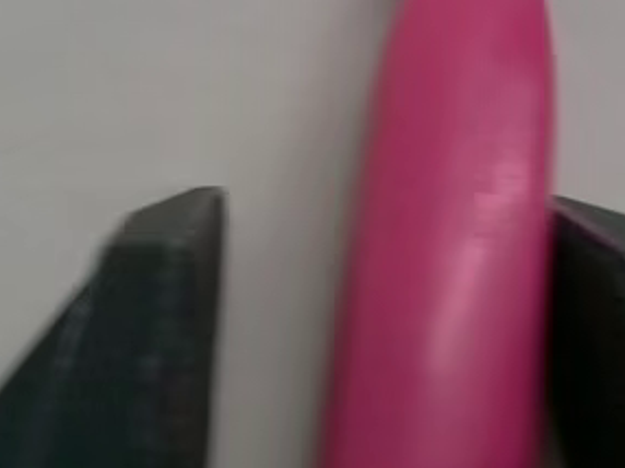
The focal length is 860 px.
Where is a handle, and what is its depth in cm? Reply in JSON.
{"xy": [444, 252], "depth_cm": 8.3}
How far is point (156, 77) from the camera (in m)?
0.105
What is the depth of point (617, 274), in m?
0.075
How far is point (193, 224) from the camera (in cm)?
8.4
